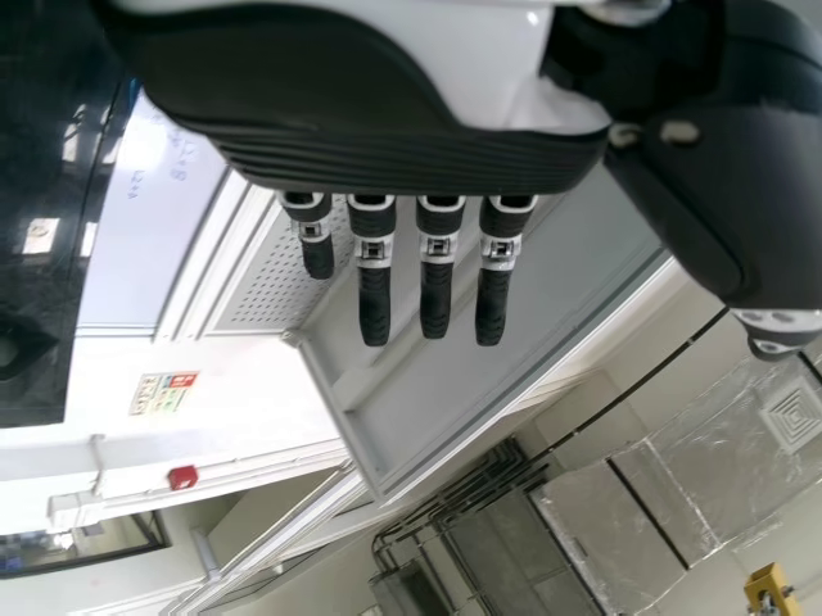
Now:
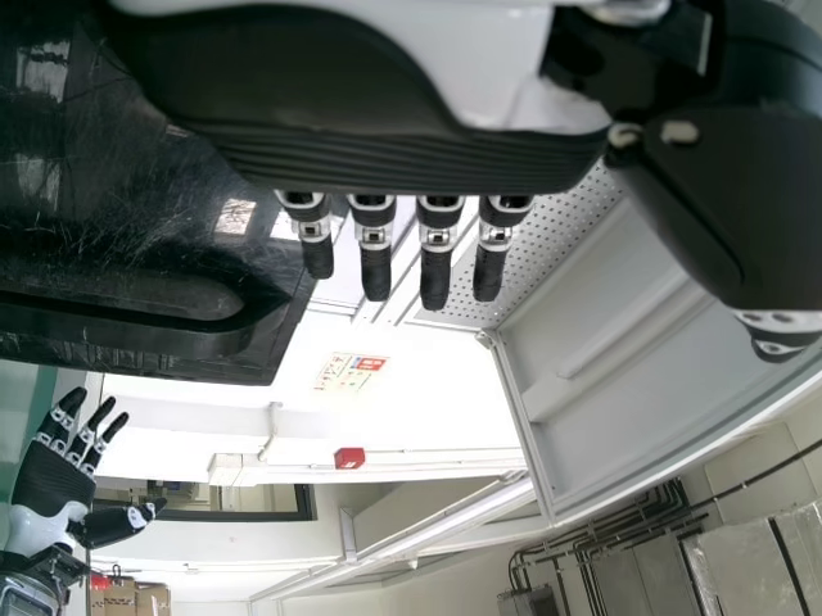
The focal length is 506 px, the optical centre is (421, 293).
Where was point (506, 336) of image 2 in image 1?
[310, 333]
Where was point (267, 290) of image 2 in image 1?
[36, 336]
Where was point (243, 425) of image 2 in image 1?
[69, 463]
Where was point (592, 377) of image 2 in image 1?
[393, 360]
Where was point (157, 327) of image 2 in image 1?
out of view
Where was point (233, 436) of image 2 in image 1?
[63, 477]
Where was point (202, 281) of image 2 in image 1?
out of view
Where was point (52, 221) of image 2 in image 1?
out of view
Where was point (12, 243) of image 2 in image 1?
out of view
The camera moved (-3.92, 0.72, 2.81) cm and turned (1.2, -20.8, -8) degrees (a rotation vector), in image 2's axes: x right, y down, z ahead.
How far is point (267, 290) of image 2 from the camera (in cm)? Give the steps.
Same point in image 1: (36, 336)
Lens distortion: too large to triangulate
Estimated depth ≈ 26.8 cm
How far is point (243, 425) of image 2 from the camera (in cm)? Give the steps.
Same point in image 1: (69, 463)
Lens distortion: too large to triangulate
Estimated depth ≈ 112.8 cm
